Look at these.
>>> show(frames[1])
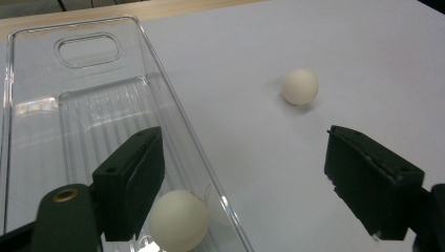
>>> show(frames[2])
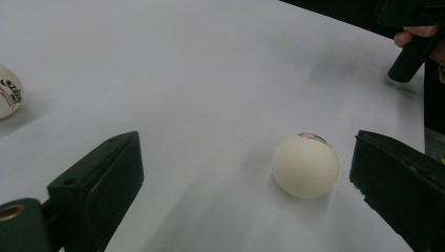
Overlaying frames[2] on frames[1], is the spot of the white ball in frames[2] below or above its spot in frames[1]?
Below.

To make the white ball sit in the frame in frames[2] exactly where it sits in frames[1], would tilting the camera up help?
No.

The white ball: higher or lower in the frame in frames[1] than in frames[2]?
Higher.

